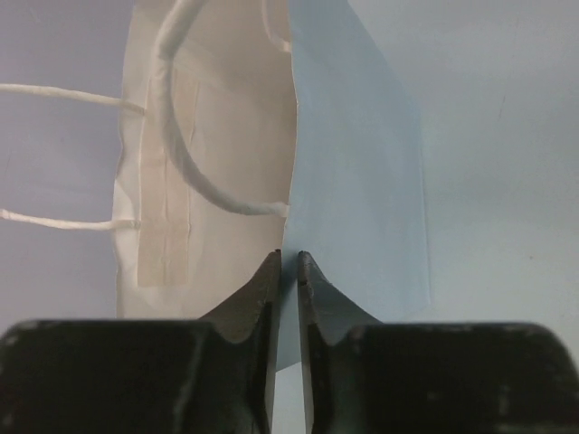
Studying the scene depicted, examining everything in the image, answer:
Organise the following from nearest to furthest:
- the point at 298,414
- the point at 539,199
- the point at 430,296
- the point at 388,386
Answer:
the point at 388,386
the point at 539,199
the point at 430,296
the point at 298,414

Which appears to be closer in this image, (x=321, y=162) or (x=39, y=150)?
(x=321, y=162)

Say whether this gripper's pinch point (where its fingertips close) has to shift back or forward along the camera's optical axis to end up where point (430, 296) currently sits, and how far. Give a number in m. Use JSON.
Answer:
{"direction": "forward", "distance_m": 0.212}

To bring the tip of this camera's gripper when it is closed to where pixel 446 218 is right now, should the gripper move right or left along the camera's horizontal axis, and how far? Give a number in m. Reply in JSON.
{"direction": "right", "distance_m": 0.160}

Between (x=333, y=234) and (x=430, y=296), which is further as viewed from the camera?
(x=430, y=296)

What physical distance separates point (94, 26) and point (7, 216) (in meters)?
0.20

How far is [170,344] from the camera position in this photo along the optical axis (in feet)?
0.11

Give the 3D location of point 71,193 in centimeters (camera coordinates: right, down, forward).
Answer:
(-22.6, -2.7, 35.8)

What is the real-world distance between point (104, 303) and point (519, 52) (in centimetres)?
52.3

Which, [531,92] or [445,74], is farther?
[445,74]

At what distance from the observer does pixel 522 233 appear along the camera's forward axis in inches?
12.82

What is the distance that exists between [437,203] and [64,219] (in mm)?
384

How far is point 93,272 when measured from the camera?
0.40m

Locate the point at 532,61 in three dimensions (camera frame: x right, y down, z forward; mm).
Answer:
(230, -152, 335)

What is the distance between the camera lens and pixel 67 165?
0.35 m

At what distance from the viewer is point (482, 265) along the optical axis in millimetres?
340

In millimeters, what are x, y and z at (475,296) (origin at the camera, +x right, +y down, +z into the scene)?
(178, 74, 341)

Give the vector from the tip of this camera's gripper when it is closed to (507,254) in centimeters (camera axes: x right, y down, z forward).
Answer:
(20.5, 1.5, 18.1)

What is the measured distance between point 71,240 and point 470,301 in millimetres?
412

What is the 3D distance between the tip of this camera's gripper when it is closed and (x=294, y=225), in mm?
16

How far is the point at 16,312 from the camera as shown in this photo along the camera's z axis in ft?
1.12

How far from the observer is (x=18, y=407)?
0.03 m

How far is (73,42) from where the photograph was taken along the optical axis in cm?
32.9

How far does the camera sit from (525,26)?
0.34 meters

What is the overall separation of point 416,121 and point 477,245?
0.14 meters

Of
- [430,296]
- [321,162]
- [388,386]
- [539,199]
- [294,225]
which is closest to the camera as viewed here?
[388,386]

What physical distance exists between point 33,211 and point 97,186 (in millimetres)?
64
